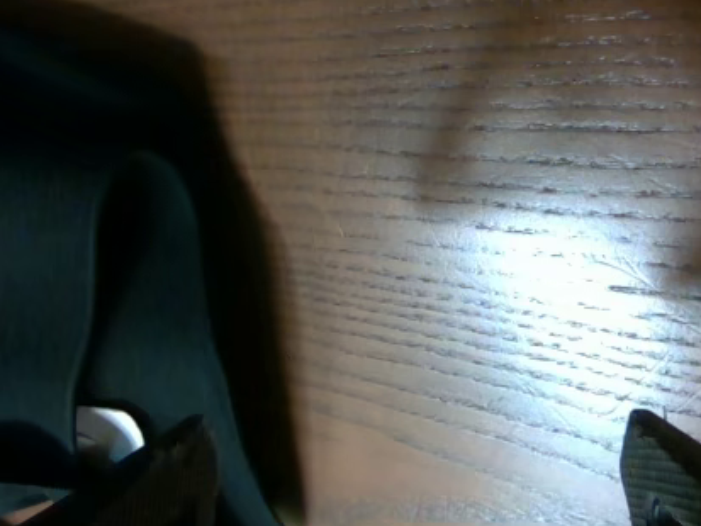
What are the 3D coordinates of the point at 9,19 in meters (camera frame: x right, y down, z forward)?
(-0.091, -0.066, 0.159)

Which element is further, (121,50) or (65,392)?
(65,392)

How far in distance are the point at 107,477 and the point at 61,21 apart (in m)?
0.124

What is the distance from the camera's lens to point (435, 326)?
0.136 metres

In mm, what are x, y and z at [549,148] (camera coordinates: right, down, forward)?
(38, -22, 100)

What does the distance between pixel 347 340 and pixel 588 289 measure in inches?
2.68

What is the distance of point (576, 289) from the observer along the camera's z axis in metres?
0.111

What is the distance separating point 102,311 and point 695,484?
0.149 metres

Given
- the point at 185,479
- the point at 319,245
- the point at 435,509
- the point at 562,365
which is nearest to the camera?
the point at 185,479

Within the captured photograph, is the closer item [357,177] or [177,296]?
[357,177]

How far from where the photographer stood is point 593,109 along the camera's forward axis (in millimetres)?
93

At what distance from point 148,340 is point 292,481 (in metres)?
0.077

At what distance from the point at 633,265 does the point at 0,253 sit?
0.152 meters

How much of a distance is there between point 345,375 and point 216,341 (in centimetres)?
3.9

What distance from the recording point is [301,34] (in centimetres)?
11.6

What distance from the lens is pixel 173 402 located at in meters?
0.178

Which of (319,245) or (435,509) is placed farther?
(435,509)

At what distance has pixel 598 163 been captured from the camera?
0.097 metres

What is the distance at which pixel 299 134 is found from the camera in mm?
129

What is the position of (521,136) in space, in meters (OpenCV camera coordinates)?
(0.033, -0.024, 0.102)

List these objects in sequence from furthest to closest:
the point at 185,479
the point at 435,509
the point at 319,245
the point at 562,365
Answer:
the point at 435,509 → the point at 319,245 → the point at 562,365 → the point at 185,479

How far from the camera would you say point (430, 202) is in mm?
119

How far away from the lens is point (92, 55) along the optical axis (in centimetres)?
15.0
